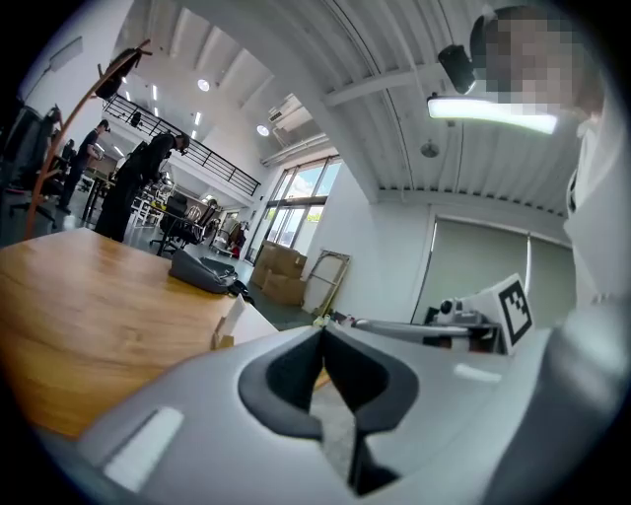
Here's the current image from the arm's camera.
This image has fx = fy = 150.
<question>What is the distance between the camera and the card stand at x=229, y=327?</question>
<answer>Roughly 32 cm from the viewpoint.</answer>
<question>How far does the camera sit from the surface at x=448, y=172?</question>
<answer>It's about 157 cm away.</answer>
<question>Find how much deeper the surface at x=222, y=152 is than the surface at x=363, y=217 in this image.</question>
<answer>My estimate is 164 cm.</answer>
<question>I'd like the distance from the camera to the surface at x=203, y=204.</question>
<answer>About 467 cm.</answer>
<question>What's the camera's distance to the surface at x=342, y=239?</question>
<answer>Approximately 294 cm.</answer>
